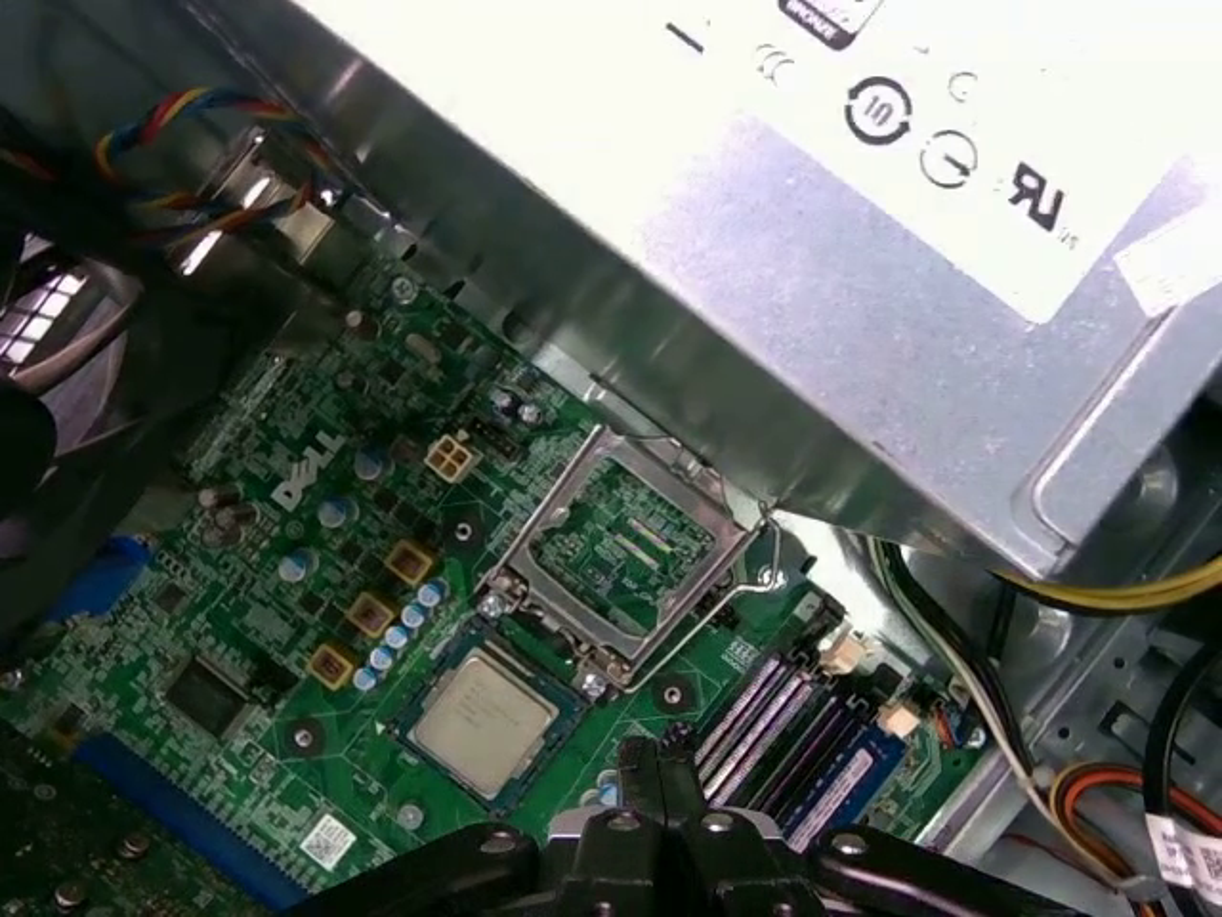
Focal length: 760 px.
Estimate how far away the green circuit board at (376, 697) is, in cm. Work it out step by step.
True size ≈ 15.8 cm
Endpoints: (263, 854), (586, 409)
Size in pixels = √((586 - 263)² + (854 - 409)²) = 550 px
Depth = focal length · true size / size in pixels = 760 · 15.8 / 550 = 21.8 cm
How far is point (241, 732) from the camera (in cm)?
21.6
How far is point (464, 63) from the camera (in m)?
0.073
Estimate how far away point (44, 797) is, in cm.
18.7
